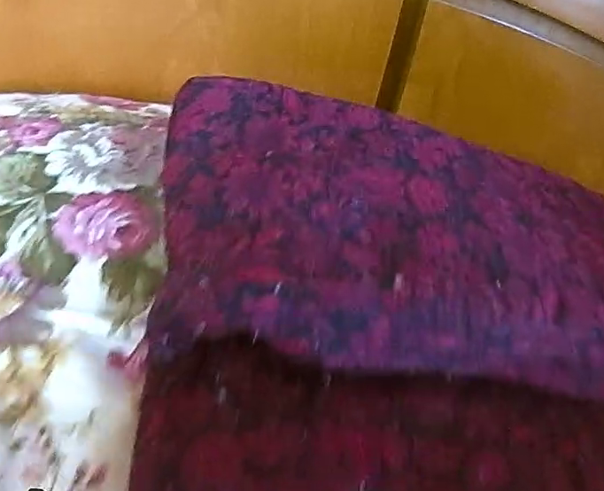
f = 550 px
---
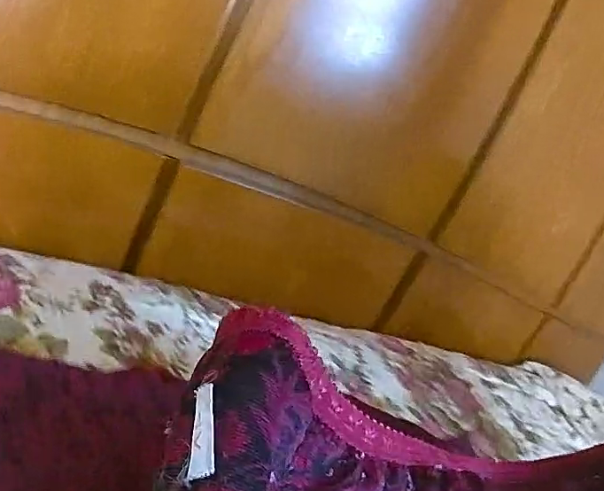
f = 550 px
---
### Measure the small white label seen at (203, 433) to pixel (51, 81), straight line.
48.2cm.

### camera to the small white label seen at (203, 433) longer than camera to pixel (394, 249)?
No.

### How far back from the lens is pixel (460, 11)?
62.3cm.

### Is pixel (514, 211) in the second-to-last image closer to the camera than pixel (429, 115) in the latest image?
Yes.

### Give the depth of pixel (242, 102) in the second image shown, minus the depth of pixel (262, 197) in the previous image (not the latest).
35.9cm.

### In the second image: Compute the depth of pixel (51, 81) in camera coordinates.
48.1cm.

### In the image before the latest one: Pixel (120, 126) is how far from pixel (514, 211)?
24.5cm.

